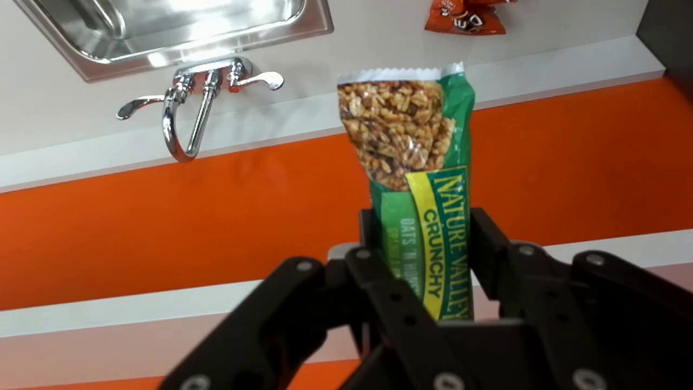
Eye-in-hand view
> Tell me the distance between the camera and the shelf located at (135, 303). Answer in a sentence.
The camera depth at the shelf located at (135, 303) is 34.5 centimetres.
> Give the range difference of pixel (523, 66) relative to pixel (170, 128). Answer in a sentence.
Relative to the camera, pixel (523, 66) is deeper than pixel (170, 128) by 17.5 centimetres.
> What is the distance between the camera and pixel (453, 77)? Answer in a sentence.
Measured from the camera, pixel (453, 77) is 14.1 centimetres away.
> Out of pixel (181, 250) and pixel (407, 94), which one is the farther away? Answer in a sentence.
Between pixel (181, 250) and pixel (407, 94), the one lying at greater depth is pixel (181, 250).
> I want to know how far pixel (170, 128) is from the shelf located at (135, 303). Answer in a sentence.
Taking depth into account, pixel (170, 128) and the shelf located at (135, 303) are 27.9 centimetres apart.
> If I'm looking through this camera, how far away is pixel (659, 193)? Answer in a sentence.
Pixel (659, 193) has a depth from the camera of 54.4 centimetres.
> Distance of pixel (228, 203) from the lens? Answer in a sentence.
Measured from the camera, pixel (228, 203) is 68.4 centimetres away.
> I'd like to know the distance between pixel (228, 203) and pixel (407, 94). Answer in a sentence.
The segment joining pixel (228, 203) and pixel (407, 94) has a length of 59.4 centimetres.
